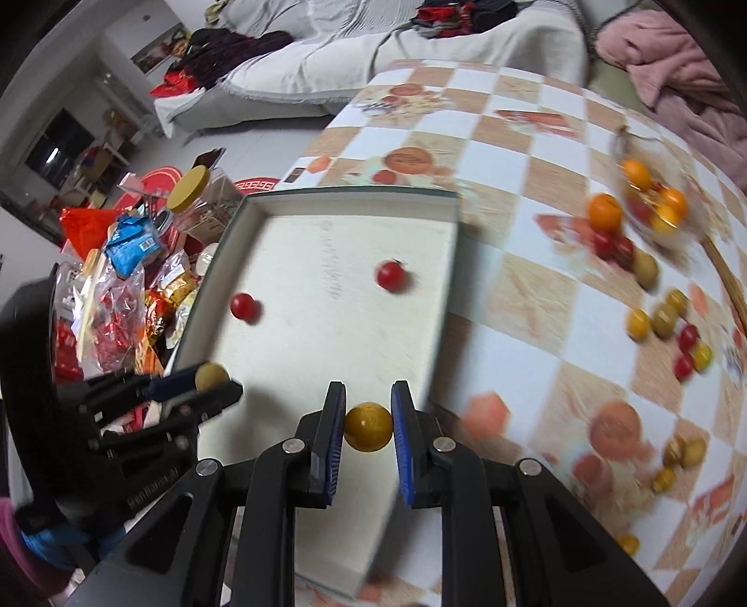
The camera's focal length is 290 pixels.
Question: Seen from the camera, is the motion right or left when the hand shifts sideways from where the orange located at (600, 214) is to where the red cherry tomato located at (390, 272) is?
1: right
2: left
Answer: 2: left

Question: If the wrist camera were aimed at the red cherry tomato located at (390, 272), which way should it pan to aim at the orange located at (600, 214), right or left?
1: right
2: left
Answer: 1: right

